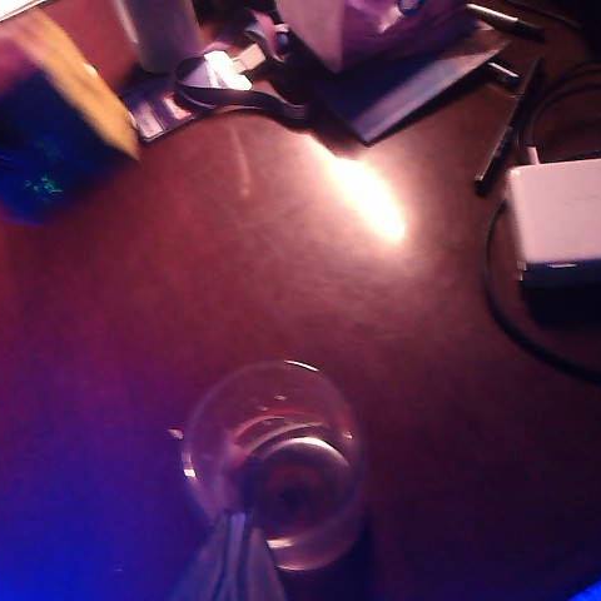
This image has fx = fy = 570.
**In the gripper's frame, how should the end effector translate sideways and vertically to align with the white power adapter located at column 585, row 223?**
Move 17.9 cm to the right and 5.8 cm down.

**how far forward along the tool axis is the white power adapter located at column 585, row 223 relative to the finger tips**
Looks like 25.5 cm.

